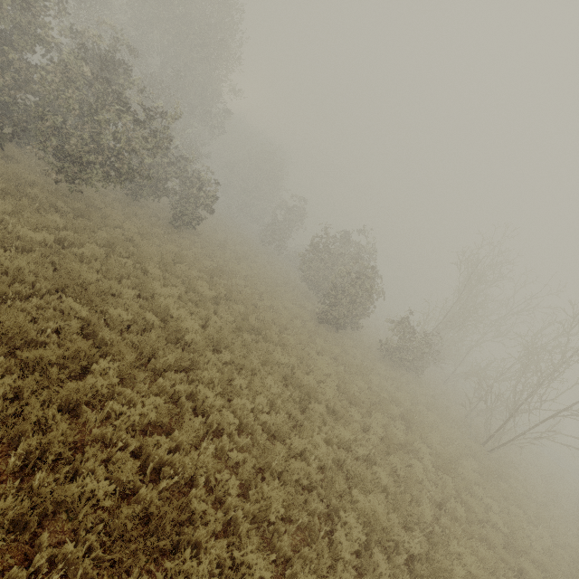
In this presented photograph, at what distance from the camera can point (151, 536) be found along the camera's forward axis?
3.78 metres

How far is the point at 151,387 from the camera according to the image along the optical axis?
596 cm

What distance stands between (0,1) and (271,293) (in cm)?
1543

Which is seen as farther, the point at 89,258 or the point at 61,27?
the point at 61,27

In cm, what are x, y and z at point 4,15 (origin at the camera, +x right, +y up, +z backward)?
(-1003, 965, -1020)

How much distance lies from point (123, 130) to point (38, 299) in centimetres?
795

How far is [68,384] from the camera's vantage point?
4504 millimetres

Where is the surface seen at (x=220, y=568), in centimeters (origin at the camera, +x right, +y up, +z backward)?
(-94, -377, -391)

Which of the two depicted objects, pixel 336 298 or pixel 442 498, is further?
pixel 336 298

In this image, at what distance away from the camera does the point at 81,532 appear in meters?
3.34

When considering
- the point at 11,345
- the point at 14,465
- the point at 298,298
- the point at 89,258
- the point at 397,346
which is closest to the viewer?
the point at 14,465

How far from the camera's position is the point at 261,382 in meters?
8.31

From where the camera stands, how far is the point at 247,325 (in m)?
10.8

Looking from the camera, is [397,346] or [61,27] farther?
[397,346]

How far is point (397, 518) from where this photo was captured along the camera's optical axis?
631 centimetres

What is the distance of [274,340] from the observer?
35.9 ft

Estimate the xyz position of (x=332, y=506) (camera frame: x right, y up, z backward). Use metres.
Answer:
(0.89, -4.47, -5.97)

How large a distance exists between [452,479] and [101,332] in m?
11.4

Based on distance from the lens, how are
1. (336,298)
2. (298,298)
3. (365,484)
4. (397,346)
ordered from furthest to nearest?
(298,298), (397,346), (336,298), (365,484)

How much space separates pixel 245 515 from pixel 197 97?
31542mm

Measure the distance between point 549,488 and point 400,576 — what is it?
16.4m

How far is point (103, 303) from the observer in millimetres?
6945

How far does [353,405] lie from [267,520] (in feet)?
21.5
